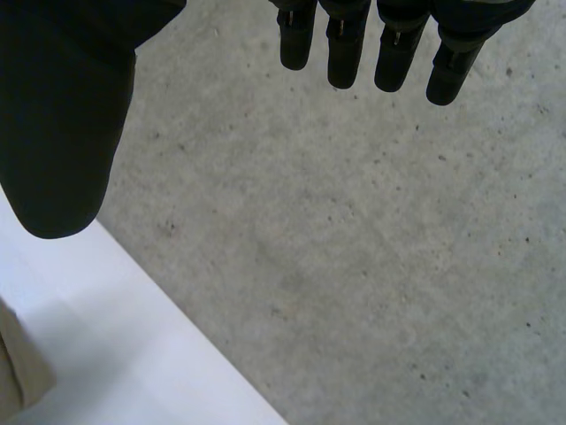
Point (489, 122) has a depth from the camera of 19.7 in.
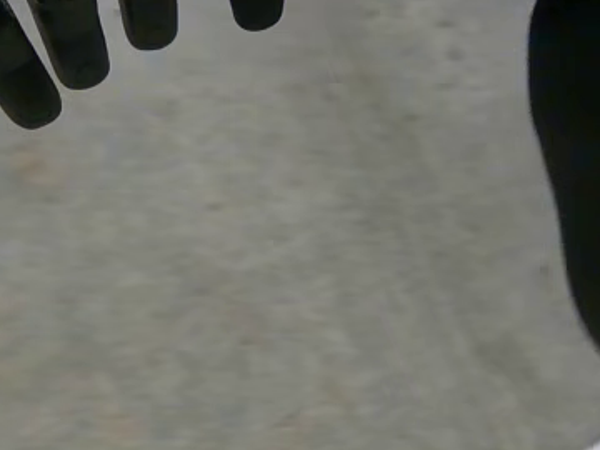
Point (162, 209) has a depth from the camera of 20.2 in.
